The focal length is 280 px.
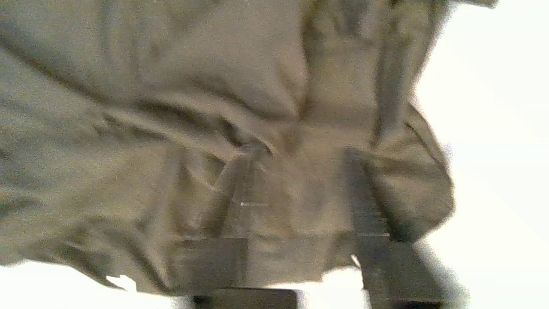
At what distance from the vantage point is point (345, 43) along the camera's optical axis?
0.172 metres

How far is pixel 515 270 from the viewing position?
0.253 m

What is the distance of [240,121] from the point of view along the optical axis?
0.175 m

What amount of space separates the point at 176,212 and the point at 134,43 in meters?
0.119

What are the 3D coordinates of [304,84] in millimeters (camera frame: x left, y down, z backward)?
(-18, -45, -170)

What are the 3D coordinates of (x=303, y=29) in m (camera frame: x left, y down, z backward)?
(-0.017, -0.077, -0.166)

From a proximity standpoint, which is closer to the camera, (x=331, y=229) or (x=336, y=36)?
(x=336, y=36)

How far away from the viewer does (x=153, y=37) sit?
176mm

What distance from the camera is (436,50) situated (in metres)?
0.184

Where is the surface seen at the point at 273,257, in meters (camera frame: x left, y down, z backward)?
(0.001, 0.084, -0.229)

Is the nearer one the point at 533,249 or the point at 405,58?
the point at 405,58

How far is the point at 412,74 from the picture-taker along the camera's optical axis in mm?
173

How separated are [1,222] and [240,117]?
192 millimetres

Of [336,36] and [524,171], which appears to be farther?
[524,171]

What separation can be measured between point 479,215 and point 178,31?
274mm

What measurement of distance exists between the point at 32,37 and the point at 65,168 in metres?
0.087

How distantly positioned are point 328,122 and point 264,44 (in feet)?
0.202

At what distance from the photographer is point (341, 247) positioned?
23.0 centimetres

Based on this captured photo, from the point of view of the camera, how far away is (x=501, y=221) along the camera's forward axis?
0.232 meters

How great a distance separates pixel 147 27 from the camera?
17.4cm

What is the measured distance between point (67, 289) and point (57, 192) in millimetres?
126
